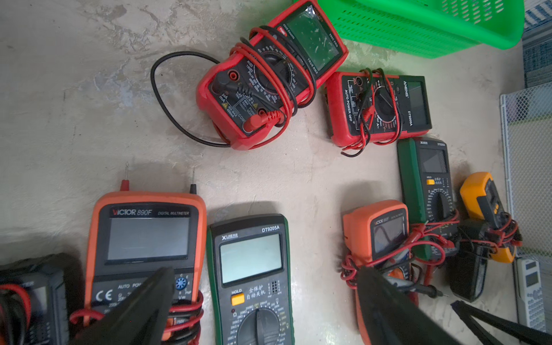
Left or right: which way must the jaws travel to line up with the green multimeter seen at 248,242?
Answer:
Left.
Would you need to slide right to line up with the orange meter seen at 148,229? True or false?
Answer:
False.
how far do I still have to push forward to be even with the orange meter seen at 148,229
(in cm)
Answer:
~5.0 centimetres.
How deep is the green multimeter seen at 248,242 relative to the fingertips, in the gripper's pointing direction? (in cm)
Answer:
~7.7 centimetres.
